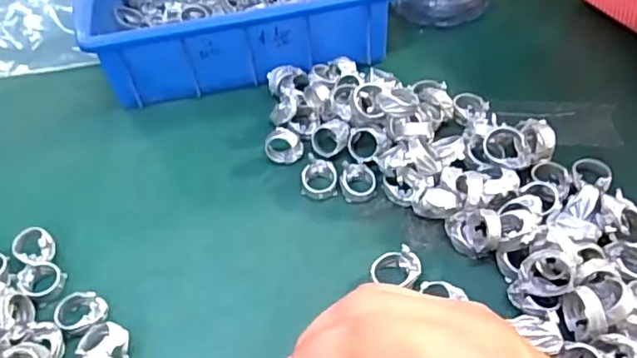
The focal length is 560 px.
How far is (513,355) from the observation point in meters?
0.185

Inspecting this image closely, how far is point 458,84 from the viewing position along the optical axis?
450 millimetres

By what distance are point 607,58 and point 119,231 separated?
1.296 feet

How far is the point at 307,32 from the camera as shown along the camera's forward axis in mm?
427

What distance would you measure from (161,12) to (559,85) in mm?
347

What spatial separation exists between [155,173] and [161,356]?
0.470 feet

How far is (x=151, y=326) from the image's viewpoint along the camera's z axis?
0.331 metres

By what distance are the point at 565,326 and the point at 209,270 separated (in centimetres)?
21.1

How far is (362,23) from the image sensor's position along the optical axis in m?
0.429

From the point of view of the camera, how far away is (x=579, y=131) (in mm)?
403

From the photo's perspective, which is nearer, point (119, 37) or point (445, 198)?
point (445, 198)

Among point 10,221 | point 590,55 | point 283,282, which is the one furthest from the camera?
point 590,55

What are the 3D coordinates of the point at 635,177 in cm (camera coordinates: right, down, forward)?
(21.0, -0.1, 37.3)

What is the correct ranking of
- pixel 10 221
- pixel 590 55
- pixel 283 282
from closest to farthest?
1. pixel 283 282
2. pixel 10 221
3. pixel 590 55

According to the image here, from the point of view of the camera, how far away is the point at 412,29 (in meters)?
0.492

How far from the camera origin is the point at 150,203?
0.394m

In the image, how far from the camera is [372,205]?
376 millimetres

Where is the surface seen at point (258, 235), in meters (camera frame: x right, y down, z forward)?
(-0.040, 0.037, 0.370)

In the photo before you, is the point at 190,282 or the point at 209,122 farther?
the point at 209,122

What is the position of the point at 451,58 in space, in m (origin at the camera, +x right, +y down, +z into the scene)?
(0.112, -0.101, 0.473)

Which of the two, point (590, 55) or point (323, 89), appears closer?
point (323, 89)

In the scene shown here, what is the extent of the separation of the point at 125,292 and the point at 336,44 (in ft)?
0.784

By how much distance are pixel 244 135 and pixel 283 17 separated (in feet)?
0.300
